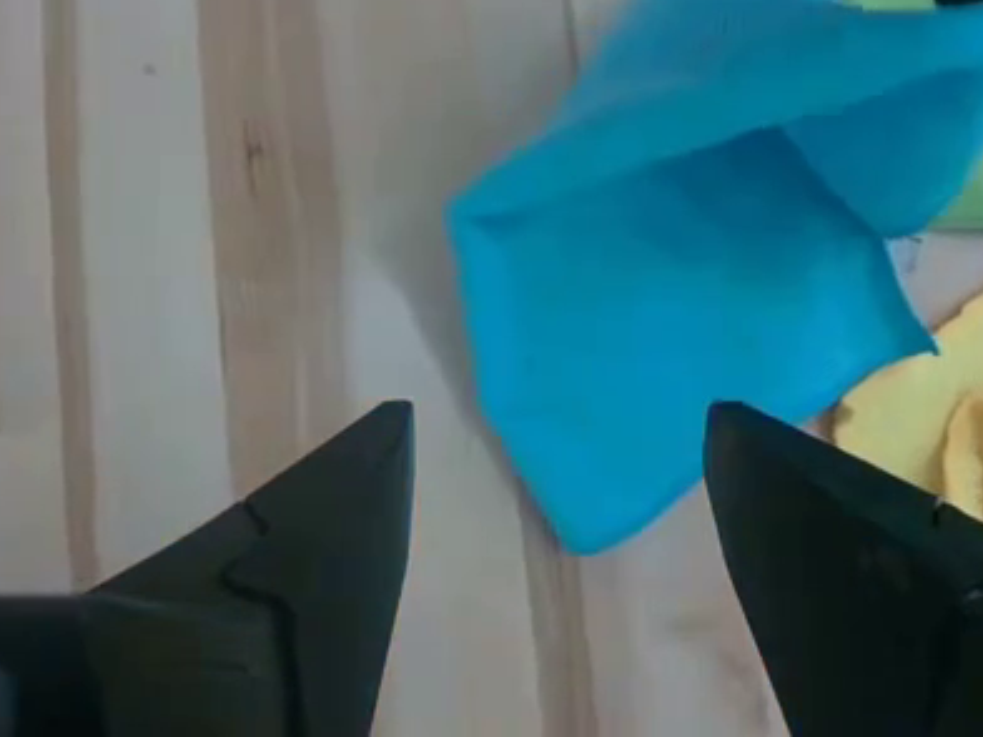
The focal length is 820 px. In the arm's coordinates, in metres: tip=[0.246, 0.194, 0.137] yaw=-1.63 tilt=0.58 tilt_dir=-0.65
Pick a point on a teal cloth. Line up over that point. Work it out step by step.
Teal cloth: at (718, 169)
Spot straight below the gripper: (350, 406)
Gap right in the image ≈ 0.136 m
Gap up in the image ≈ 0.087 m
Image right, in the arm's axes = (cos(yaw), sin(yaw)) = (cos(-1.63), sin(-1.63)) = (-0.059, -0.998)
Image up, in the arm's axes = (-sin(yaw), cos(yaw)) = (0.998, -0.059)
Move = gap right × image right + gap up × image up = 0.136 × (-0.059, -0.998) + 0.087 × (0.998, -0.059) = (0.079, -0.141) m
New position = tip + move = (0.246, 0.194) + (0.079, -0.141) = (0.325, 0.053) m
Distance to move = √(0.079² + (-0.141)²) = 0.162 m
Lined up before the move (within 0.02 m)? 0.162 ≥ 0.02, so no
